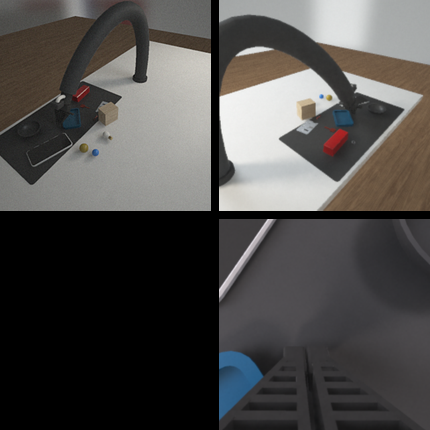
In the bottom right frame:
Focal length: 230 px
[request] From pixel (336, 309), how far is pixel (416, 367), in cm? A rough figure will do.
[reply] 5 cm
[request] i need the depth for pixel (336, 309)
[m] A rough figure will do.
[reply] 0.13 m
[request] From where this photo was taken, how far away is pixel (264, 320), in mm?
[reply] 115 mm
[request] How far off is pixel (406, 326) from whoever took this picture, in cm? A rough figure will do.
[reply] 13 cm
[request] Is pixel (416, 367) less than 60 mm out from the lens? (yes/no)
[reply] no
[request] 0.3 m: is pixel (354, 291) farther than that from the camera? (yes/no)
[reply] no
